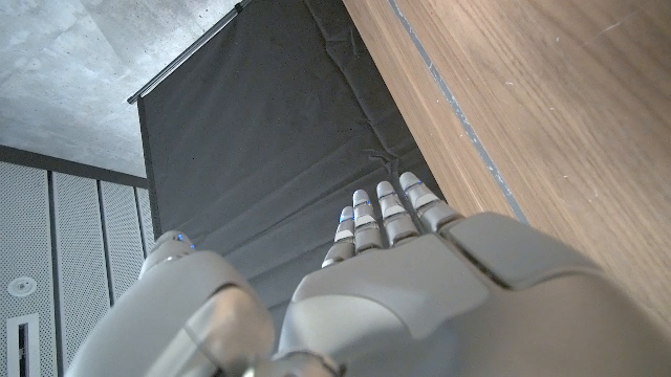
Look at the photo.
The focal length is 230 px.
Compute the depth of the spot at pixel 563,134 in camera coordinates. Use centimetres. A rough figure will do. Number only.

17

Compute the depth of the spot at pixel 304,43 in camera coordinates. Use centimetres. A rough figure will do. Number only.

72

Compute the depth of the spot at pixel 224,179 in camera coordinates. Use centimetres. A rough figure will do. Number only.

70

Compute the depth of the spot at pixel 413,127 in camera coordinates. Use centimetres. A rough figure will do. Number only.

53

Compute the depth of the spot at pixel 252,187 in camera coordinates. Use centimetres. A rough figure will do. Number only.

67

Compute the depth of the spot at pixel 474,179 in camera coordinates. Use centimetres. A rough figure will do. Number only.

35

